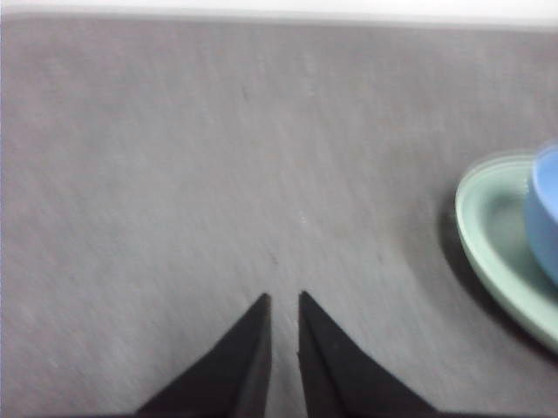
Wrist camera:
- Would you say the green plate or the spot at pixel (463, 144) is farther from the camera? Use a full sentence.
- Of the green plate and the spot at pixel (463, 144), the camera is farther from the spot at pixel (463, 144).
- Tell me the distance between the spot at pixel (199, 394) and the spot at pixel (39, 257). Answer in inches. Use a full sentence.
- Measured point to point, the spot at pixel (199, 394) and the spot at pixel (39, 257) are 9.0 inches apart.
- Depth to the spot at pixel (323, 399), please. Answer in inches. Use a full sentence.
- Seen from the camera, the spot at pixel (323, 399) lies at a depth of 3.3 inches.
